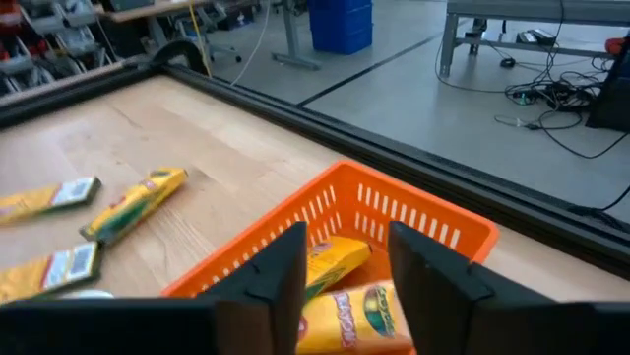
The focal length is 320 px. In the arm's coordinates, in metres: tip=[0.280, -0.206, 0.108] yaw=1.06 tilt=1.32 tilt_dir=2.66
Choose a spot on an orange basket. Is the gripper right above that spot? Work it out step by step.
Orange basket: at (352, 198)
Where the gripper would land: below the image
Error right in the image ≈ 0.008 m
Error up in the image ≈ 0.106 m
Image right, in the arm's axes = (cos(yaw), sin(yaw)) = (cos(1.06), sin(1.06)) = (0.489, 0.872)
Image up, in the arm's axes = (-sin(yaw), cos(yaw)) = (-0.872, 0.489)
Move = error right × image right + error up × image up = 0.008 × (0.489, 0.872) + 0.106 × (-0.872, 0.489) = (-0.089, 0.059) m
New position = tip + move = (0.280, -0.206) + (-0.089, 0.059) = (0.191, -0.147) m
Distance to move = √((-0.089)² + 0.059²) = 0.107 m
Lined up (within 0.02 m)? 0.107 ≥ 0.02, so no
